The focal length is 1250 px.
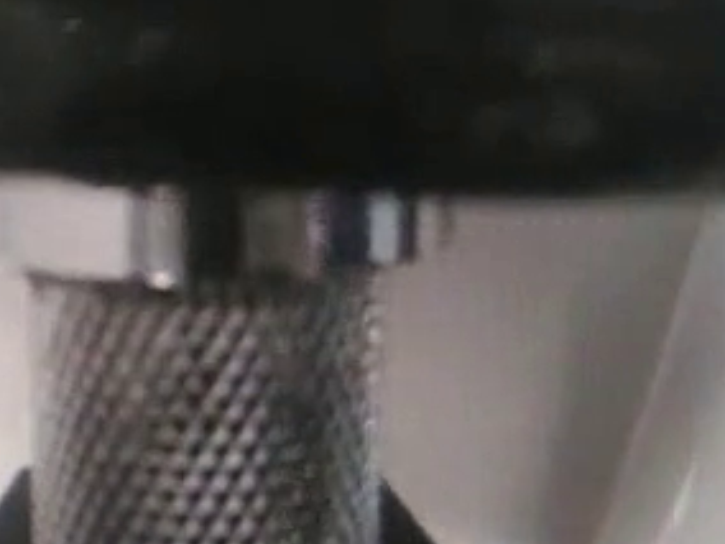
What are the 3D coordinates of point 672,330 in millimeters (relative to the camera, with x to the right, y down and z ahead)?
(34, 6, 150)

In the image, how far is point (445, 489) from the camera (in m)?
0.157

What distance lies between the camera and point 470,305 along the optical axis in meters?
0.151

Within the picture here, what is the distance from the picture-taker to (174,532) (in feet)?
0.271

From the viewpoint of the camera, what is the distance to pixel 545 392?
6.03 inches

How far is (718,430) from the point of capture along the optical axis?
0.152 metres

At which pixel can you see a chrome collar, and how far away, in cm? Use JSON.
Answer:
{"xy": [210, 238], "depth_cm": 8.0}

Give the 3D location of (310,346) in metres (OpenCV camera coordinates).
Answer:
(-0.003, 0.005, 0.084)

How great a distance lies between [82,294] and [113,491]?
0.013 meters

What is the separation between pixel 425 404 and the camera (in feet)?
0.505

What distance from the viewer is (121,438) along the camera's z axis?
83 mm

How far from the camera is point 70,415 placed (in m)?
0.084
